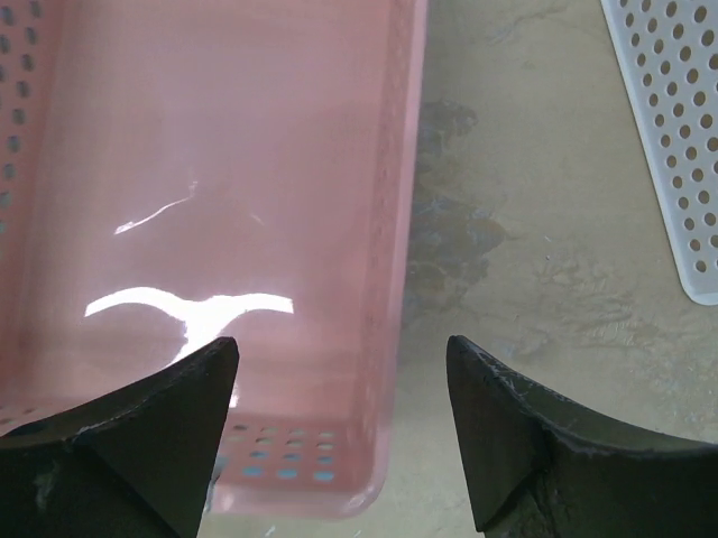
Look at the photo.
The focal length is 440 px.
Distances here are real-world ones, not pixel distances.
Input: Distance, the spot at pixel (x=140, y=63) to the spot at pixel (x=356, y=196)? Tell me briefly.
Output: approx 15.4cm
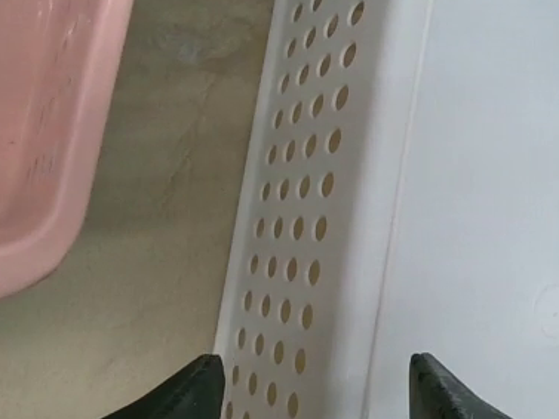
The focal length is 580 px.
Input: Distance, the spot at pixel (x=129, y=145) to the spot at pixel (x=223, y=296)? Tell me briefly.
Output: approx 6.9cm
